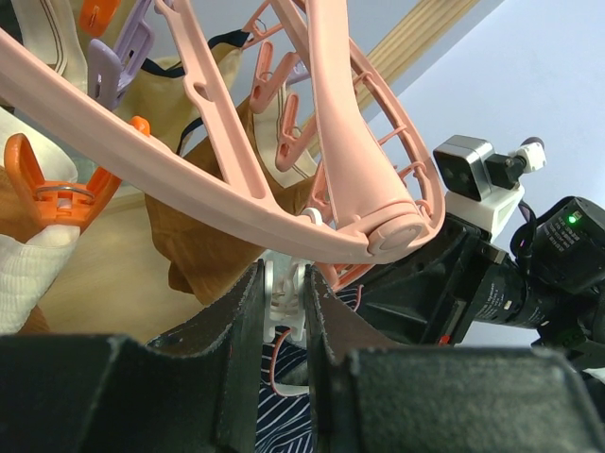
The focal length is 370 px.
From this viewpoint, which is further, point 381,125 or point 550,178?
point 381,125

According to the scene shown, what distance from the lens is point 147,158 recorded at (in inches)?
3.89

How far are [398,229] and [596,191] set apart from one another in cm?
84.1

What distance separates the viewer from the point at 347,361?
3.4cm

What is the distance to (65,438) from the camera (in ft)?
0.095

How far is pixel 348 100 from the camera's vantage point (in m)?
0.158

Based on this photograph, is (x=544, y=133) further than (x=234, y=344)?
Yes

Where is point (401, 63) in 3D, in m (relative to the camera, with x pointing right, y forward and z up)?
(0.126, 0.461, 0.208)

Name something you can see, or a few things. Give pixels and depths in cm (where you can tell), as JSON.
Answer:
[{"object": "pale clip", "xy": [284, 294], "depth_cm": 14.4}, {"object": "ring", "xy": [310, 213]}, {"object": "underwear", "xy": [284, 415]}]

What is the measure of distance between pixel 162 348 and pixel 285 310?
79 millimetres

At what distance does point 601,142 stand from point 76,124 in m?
0.944

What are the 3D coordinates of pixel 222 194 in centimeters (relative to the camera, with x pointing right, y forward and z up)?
(-2.4, 11.1, 1.0)

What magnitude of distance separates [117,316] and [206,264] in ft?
0.600

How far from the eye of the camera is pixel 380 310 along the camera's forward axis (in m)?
0.267

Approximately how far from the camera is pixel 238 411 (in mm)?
74

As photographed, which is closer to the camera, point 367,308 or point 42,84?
point 42,84

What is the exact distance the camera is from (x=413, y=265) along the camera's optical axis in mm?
264

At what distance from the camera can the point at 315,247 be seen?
0.134 meters
